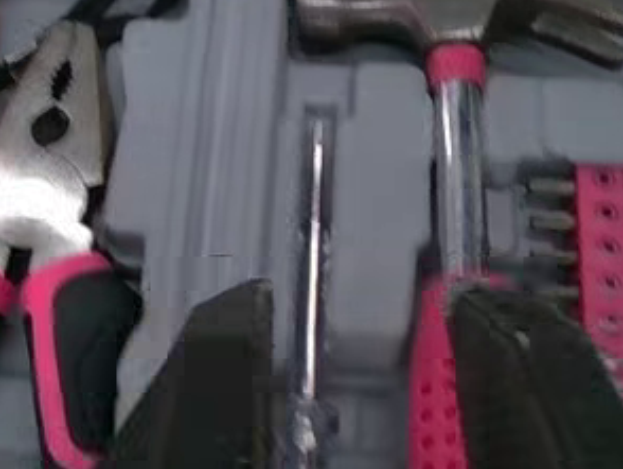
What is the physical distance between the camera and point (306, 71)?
0.610 feet

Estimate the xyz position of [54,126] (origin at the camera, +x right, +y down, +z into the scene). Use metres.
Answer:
(-0.055, -0.023, 0.176)

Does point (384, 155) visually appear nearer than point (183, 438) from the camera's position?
No

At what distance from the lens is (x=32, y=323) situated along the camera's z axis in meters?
0.154

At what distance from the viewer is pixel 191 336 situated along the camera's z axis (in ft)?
0.273

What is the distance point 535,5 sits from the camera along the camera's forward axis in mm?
185

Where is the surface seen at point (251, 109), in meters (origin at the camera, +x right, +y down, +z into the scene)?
(-0.012, -0.026, 0.173)

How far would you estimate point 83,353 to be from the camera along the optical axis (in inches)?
6.06

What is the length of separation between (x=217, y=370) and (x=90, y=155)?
105 mm

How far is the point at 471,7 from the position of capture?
0.604 ft

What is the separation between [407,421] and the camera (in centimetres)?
16.2

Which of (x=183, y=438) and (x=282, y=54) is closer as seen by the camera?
(x=183, y=438)

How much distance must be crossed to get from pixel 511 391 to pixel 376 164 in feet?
0.327

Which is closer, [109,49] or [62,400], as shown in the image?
[62,400]

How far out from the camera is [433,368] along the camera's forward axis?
0.157 meters

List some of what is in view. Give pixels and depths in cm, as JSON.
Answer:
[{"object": "pink bit strip", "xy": [611, 266], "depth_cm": 16.3}, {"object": "hammer", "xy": [467, 13], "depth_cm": 18.4}]
